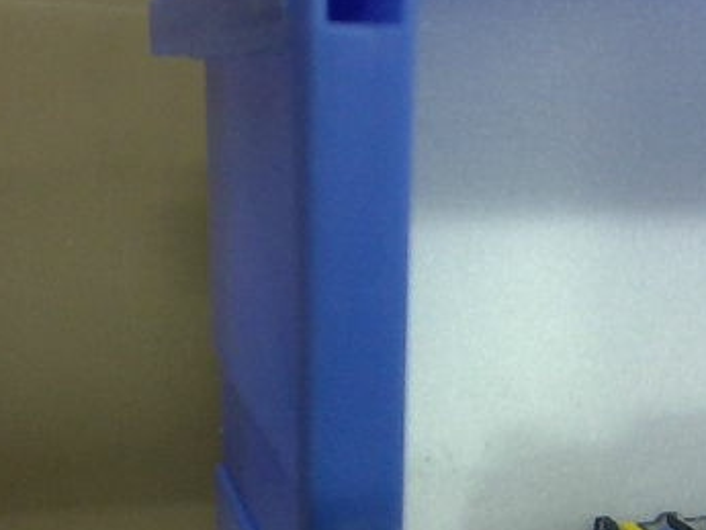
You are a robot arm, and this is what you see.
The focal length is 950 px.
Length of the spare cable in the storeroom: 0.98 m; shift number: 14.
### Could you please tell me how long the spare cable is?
0.98 m

### The point at (x=52, y=254) farther than the point at (x=586, y=359) by? Roughly is fine.
4 cm, approximately.

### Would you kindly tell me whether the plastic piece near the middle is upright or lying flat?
Upright

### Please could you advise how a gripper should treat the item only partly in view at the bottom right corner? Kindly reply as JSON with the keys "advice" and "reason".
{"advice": "Move the camera to see the whole item before trying to grasp it", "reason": "Most of it is cut off by the edge of the photo, so a safe grip can't be chosen yet"}

### Is the blue bin wall @ (x=355, y=305) less than 7 cm from the camera? Reply YES or NO.
NO

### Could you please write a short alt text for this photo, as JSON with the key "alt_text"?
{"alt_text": "Close-up of a blue plastic wall between a brownish surface and a pale grey-white one"}

